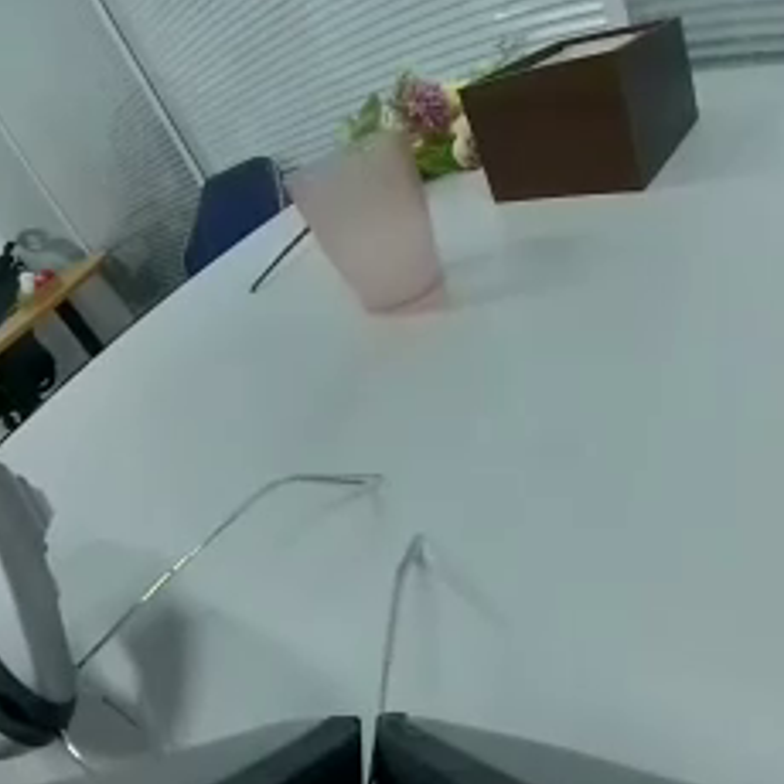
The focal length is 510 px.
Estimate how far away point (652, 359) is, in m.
0.199
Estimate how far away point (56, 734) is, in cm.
11.7
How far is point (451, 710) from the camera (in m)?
0.136
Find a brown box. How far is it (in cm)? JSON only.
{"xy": [577, 110], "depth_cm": 29.7}
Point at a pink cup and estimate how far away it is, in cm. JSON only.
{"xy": [380, 219], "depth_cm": 28.0}
